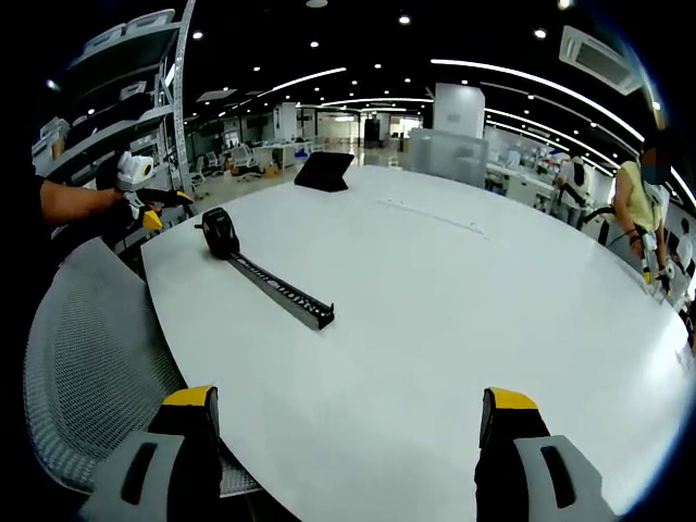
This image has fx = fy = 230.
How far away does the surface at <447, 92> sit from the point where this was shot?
I'd say 369.1 cm.

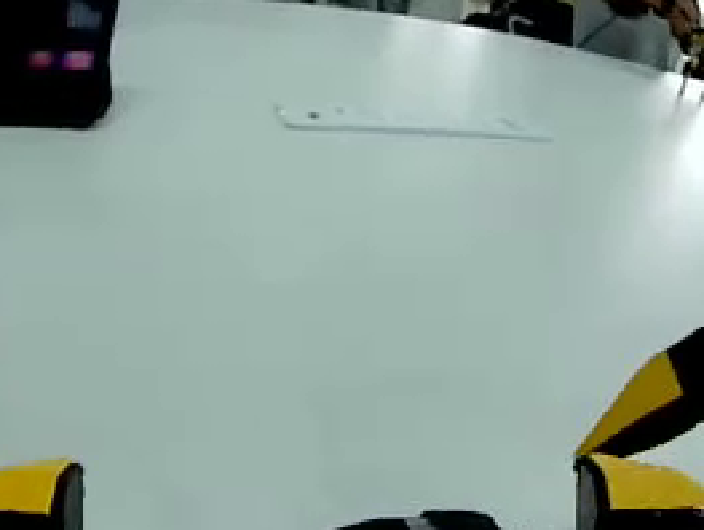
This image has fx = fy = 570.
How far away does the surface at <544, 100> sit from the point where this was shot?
I'd say 74.7 cm.

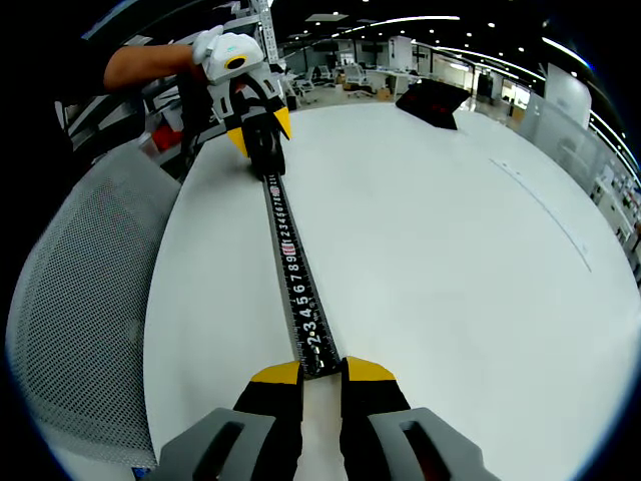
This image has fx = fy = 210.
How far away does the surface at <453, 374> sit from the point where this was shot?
I'd say 10.7 cm.

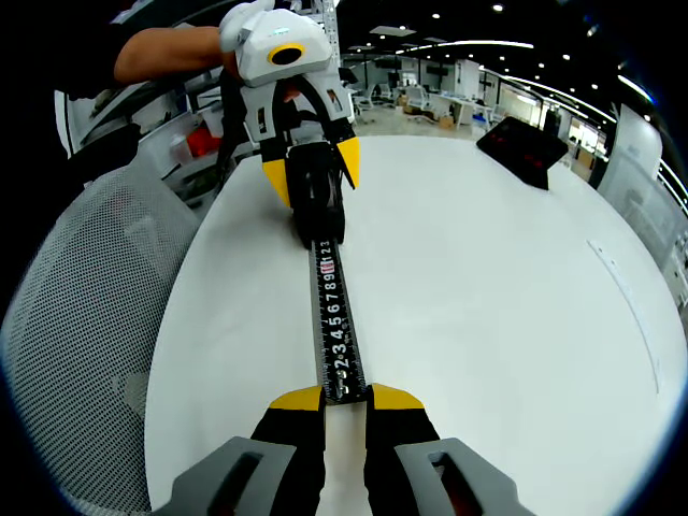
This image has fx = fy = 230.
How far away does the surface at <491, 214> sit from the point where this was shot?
I'd say 23.7 cm.

